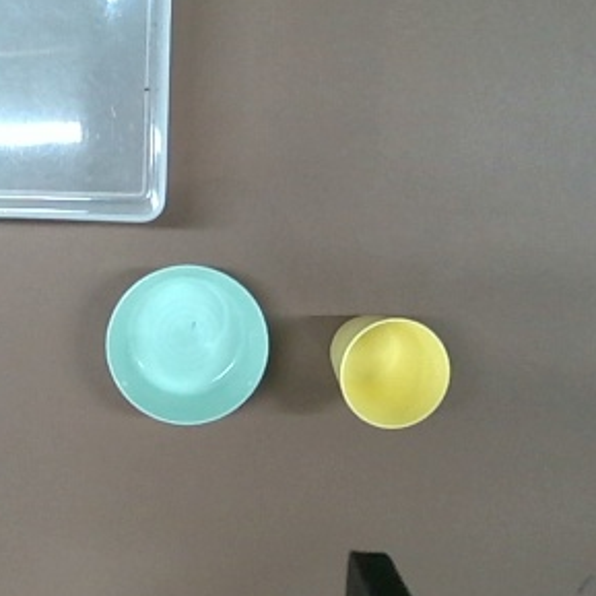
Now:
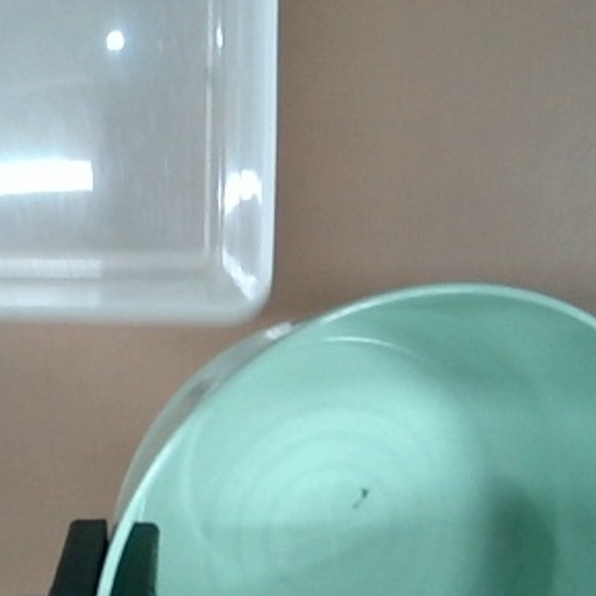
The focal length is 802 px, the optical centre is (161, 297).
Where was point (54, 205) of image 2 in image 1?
[56, 161]
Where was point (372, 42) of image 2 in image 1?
[239, 70]
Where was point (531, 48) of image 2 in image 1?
[330, 75]
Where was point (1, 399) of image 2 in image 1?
[24, 272]
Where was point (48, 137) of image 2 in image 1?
[53, 121]
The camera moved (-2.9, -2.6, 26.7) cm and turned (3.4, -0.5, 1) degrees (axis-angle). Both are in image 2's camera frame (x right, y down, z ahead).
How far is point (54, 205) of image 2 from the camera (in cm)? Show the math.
In image 1: (56, 161)
Lens distortion: small
Corrected for the turn = (56, 161) rotated by (-3.4, 0.5, -1) degrees = (62, 211)
Shift in x = 62 - 54 = 8 px, too small to triangulate
Estimated depth: about 35.1 cm
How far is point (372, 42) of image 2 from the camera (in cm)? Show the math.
In image 1: (239, 70)
Lens distortion: small
Corrected for the turn = (239, 70) rotated by (-3.4, 0.5, -1) degrees = (241, 119)
Shift in x = 241 - 372 = -131 px
Pixels from centre = 241 - 161 = 80 px
Depth = (focal length * move right - pixels from centre * move ahead) / shift = (802 * (-2.9) - 80 * 26.7) / (-131) = (-2325.8 - 2136) / (-131) = -4461.8 / (-131) = 34.1 cm
